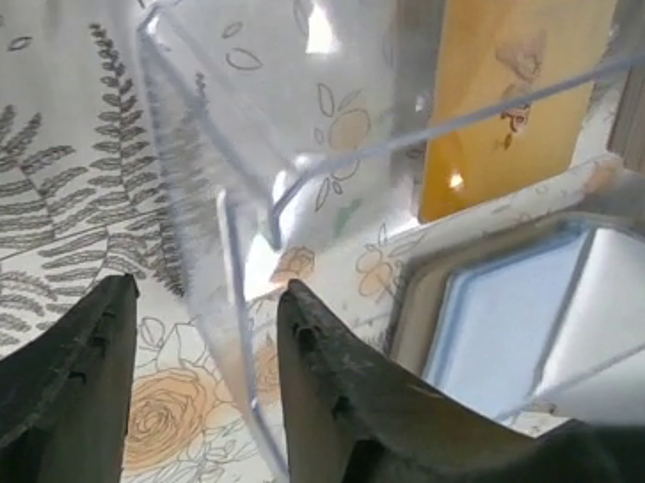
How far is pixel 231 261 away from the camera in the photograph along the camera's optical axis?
193mm

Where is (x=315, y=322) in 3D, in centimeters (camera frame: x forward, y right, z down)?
(11.8, -0.2, 1.2)

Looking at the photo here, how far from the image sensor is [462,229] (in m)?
0.259

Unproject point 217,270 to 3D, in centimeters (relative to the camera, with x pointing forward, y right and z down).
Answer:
(19.8, -2.8, 0.8)

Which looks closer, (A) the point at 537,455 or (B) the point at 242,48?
(A) the point at 537,455

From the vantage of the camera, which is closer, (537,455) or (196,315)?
(537,455)

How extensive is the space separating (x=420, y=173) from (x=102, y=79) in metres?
0.101

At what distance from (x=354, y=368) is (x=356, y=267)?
13.6cm

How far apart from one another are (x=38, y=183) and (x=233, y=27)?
5.4cm

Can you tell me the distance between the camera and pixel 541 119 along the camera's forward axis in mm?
207

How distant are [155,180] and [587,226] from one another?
0.594ft

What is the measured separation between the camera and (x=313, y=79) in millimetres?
183

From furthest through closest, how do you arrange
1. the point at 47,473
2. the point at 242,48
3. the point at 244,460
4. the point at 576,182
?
the point at 576,182
the point at 244,460
the point at 242,48
the point at 47,473

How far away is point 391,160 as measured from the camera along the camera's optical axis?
0.715ft

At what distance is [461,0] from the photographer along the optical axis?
184 millimetres

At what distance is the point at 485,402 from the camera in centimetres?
31.4

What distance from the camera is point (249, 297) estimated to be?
21.4 cm

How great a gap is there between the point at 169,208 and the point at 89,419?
0.085 meters

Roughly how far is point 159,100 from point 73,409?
0.088 m

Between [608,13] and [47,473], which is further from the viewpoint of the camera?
[608,13]

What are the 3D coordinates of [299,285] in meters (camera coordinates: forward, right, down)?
(0.146, -0.005, 0.008)

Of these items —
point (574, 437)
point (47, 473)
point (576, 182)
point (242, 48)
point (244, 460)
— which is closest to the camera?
point (574, 437)

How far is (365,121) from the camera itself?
0.663 ft
